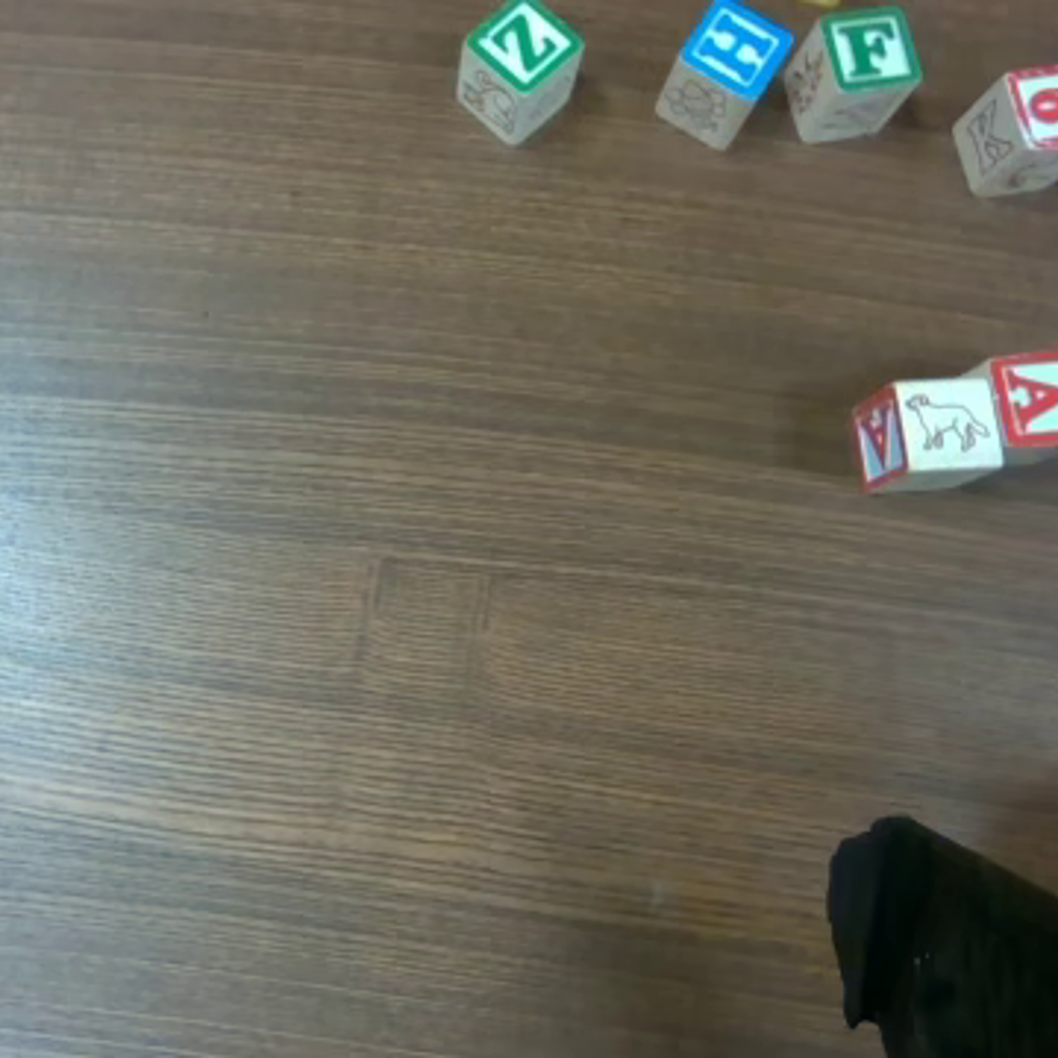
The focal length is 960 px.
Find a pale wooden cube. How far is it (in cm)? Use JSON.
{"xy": [1033, 127], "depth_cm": 31.0}
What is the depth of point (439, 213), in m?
0.337
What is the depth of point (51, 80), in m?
0.348
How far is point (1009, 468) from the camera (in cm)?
31.8
